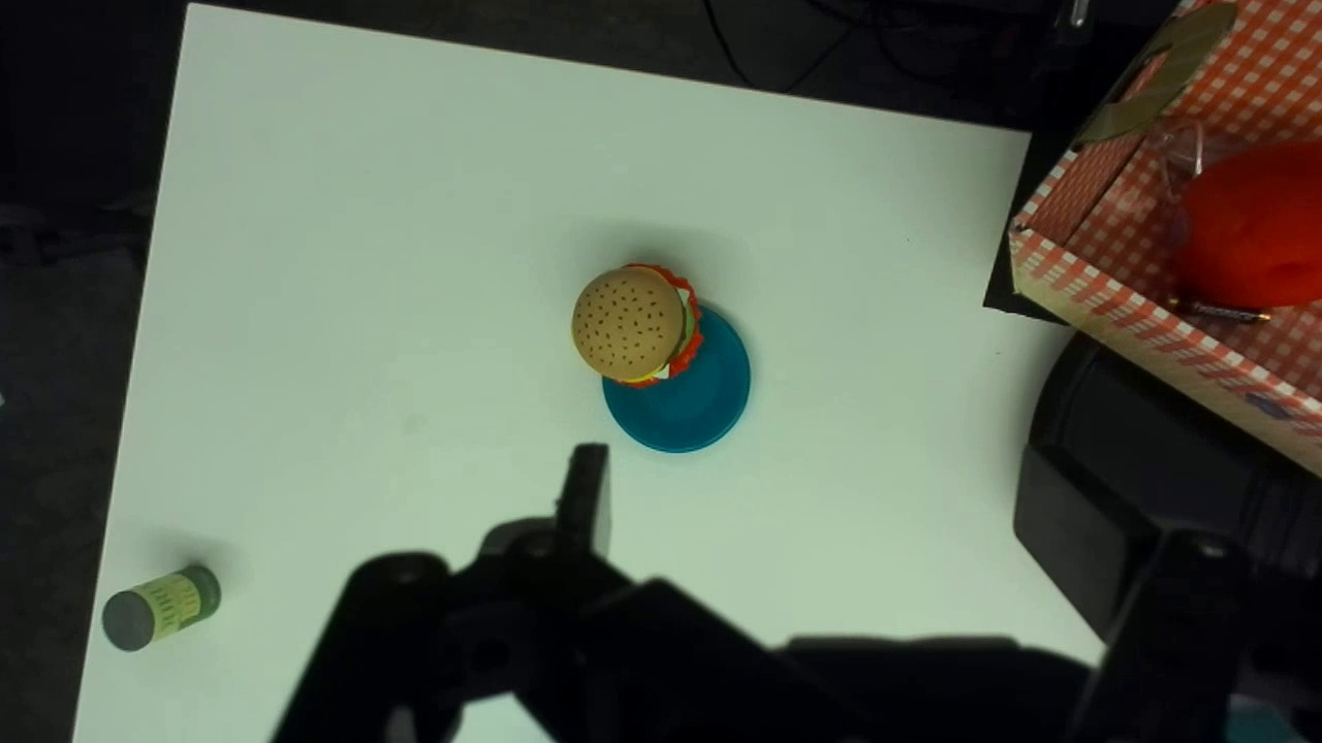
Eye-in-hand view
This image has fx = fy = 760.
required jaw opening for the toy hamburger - 7.9 cm.
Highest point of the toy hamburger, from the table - 7.3 cm.
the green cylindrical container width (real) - 4.1 cm.
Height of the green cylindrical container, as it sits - 6.2 cm.
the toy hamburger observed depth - 43.4 cm.
